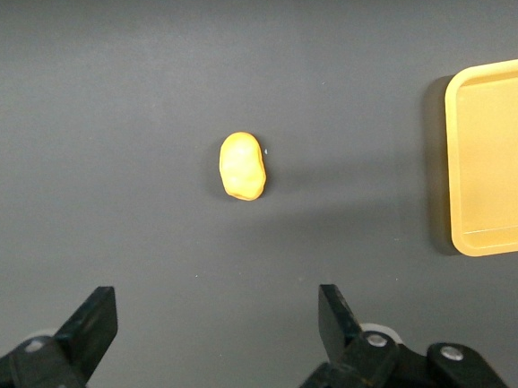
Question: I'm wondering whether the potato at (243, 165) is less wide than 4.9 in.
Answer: yes

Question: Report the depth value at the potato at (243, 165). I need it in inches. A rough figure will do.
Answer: I'd say 18 in.

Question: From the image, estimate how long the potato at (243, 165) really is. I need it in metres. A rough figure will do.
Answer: I make the potato at (243, 165) about 0.09 m.

